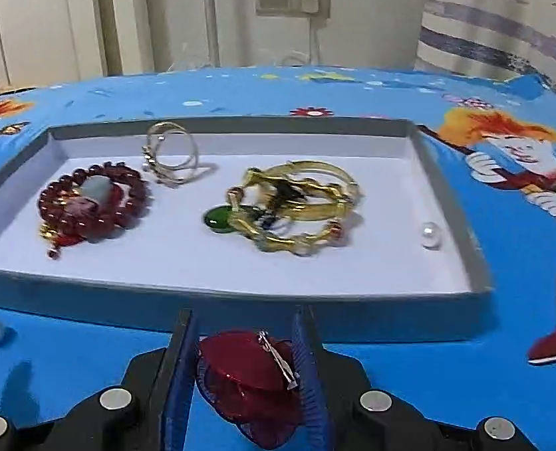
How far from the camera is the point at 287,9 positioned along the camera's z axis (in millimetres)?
880

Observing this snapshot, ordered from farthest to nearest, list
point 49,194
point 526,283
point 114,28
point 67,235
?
1. point 114,28
2. point 49,194
3. point 67,235
4. point 526,283

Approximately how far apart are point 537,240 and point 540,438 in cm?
13.9

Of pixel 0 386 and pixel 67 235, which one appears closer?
pixel 0 386

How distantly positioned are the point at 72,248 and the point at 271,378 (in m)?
0.163

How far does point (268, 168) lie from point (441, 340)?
0.169 meters

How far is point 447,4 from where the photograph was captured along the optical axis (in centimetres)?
60.8

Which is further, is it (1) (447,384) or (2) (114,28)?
(2) (114,28)

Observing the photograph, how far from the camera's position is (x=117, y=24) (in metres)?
0.845

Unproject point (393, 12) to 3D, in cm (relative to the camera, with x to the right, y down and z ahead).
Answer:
(28.8, -51.2, 87.1)

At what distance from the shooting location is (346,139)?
0.293 metres

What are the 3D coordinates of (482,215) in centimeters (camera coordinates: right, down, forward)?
(13.5, -0.6, 24.7)

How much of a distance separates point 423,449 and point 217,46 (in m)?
1.011

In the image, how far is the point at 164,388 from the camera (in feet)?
0.259

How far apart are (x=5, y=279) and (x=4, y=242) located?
0.264 feet

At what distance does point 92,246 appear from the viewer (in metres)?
0.221

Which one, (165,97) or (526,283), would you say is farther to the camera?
(165,97)

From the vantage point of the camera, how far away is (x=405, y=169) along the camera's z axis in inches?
11.17

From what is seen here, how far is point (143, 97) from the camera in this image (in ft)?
1.418

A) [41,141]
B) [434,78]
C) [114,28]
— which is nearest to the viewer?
[41,141]

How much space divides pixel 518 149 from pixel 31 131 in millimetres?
493

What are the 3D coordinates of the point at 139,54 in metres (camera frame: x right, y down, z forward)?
(-0.328, -0.417, 0.893)

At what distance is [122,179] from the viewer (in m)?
0.264
